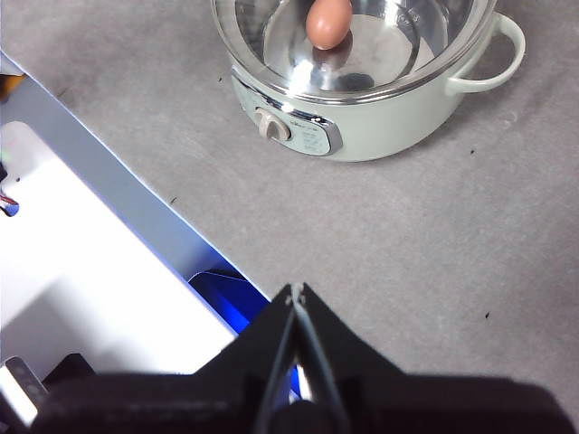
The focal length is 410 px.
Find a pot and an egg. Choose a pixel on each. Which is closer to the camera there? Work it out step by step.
Pot: pixel (398, 122), depth ~ 34.9 cm
Egg: pixel (327, 22), depth ~ 40.6 cm
Comparison: 34.9 < 40.6
Answer: pot
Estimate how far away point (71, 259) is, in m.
0.457
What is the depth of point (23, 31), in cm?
56.7
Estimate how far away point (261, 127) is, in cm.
37.0
